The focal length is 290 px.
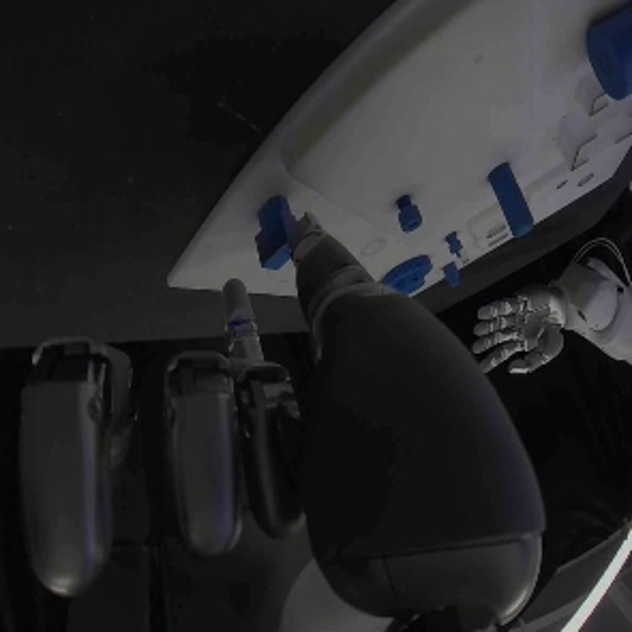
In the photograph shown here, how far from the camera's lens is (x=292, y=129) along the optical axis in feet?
0.359

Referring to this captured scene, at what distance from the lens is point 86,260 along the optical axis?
0.421ft

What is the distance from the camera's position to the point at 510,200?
5.86 inches

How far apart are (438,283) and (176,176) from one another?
439 mm

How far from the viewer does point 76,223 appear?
10.6 cm

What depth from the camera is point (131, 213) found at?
11.9cm

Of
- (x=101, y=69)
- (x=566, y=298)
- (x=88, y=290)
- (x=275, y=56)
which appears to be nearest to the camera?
(x=101, y=69)

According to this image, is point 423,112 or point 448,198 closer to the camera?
point 423,112

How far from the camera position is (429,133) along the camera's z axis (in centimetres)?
11.8

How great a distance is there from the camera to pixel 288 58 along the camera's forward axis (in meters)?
0.089

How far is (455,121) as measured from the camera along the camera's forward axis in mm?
114

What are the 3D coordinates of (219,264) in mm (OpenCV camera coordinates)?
(-62, -27, 180)

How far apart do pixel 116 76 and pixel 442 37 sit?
0.108 m

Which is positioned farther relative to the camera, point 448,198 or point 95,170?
point 448,198

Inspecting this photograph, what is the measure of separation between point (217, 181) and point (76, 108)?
0.069 metres

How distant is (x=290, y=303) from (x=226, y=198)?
0.169 m

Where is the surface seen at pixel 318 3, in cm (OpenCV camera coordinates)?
(0.1, -8.1, 7.3)

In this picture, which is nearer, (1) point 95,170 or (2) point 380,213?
(1) point 95,170

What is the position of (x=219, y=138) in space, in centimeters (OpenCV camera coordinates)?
(-3.9, -5.9, 10.8)

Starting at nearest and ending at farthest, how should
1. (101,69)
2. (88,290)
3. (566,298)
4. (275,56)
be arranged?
(101,69)
(275,56)
(88,290)
(566,298)

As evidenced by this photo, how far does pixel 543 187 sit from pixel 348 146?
227 millimetres

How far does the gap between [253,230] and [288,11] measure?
100mm

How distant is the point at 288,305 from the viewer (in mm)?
299
